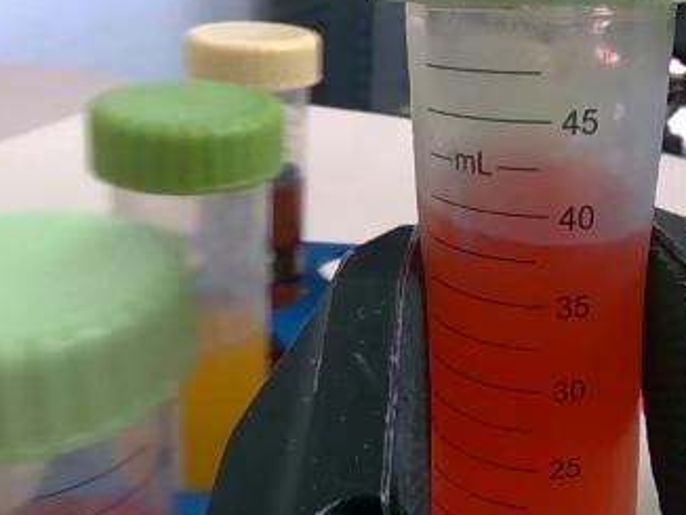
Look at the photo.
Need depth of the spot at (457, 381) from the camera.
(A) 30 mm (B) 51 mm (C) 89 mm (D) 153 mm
C
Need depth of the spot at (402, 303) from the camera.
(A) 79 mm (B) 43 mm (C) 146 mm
A
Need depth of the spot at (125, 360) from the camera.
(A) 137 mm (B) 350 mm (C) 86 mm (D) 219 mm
C
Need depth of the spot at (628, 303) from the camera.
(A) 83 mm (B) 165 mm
A
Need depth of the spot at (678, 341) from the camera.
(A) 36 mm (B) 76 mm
B
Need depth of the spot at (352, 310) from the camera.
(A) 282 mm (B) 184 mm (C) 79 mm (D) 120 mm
C
